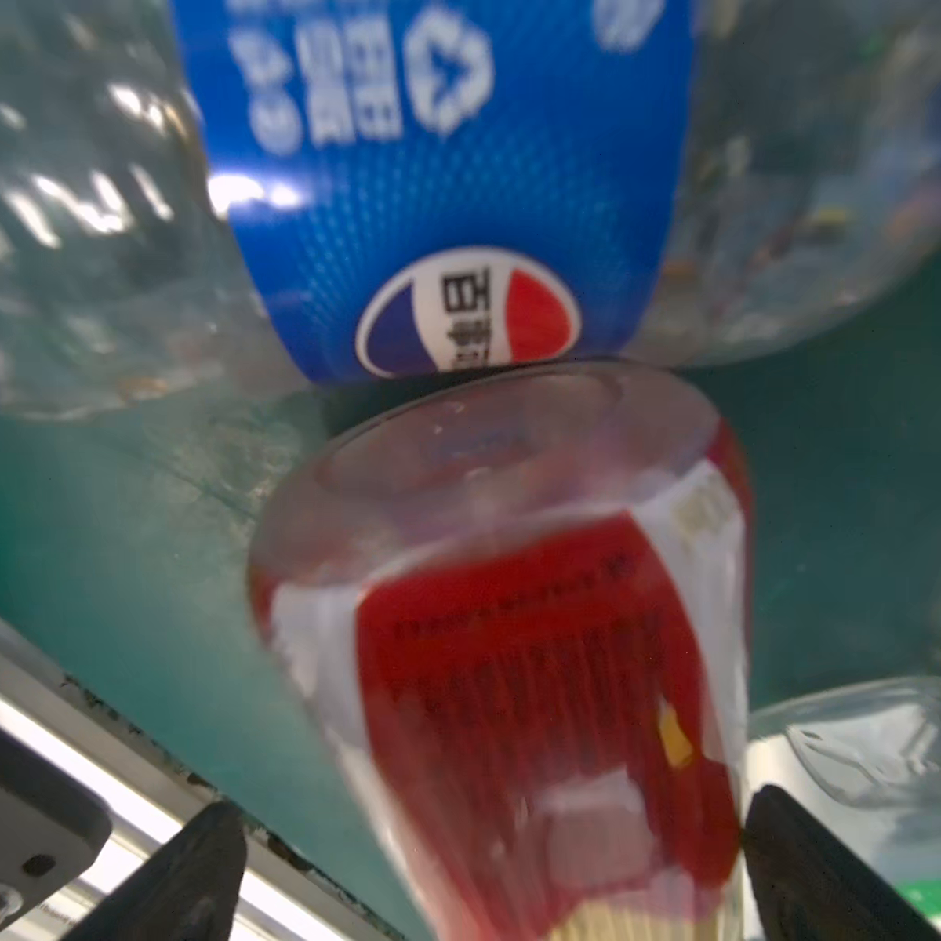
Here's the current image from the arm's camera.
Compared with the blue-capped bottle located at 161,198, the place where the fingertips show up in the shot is lower.
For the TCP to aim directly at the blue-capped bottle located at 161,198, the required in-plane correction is 28 mm left and 90 mm up.
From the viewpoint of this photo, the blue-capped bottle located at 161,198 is 48 mm away.
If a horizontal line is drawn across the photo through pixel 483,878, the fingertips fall above it.
